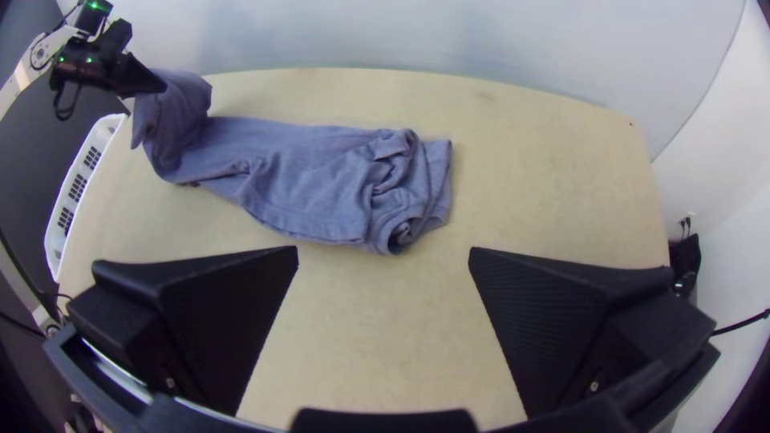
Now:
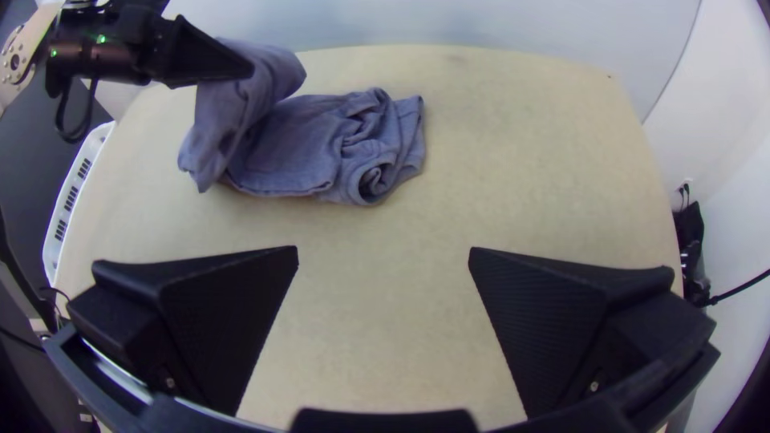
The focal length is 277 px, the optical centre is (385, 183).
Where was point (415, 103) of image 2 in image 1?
[445, 148]
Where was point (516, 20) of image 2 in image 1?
[544, 51]
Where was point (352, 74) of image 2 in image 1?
[378, 103]
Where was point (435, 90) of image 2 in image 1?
[462, 131]
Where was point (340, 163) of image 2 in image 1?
[370, 216]
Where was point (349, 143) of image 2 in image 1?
[378, 191]
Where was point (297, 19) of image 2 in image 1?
[318, 29]
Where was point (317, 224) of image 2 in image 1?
[342, 268]
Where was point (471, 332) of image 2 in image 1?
[479, 374]
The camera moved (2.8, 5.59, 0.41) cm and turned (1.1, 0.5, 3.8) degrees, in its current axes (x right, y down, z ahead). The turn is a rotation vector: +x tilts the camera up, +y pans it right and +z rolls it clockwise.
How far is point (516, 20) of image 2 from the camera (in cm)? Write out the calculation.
In image 1: (544, 51)
Lens distortion: too large to triangulate
Depth ≈ 43.5 cm
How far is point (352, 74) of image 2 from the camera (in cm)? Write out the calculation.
In image 1: (378, 103)
Lens distortion: too large to triangulate
Depth ≈ 39.3 cm
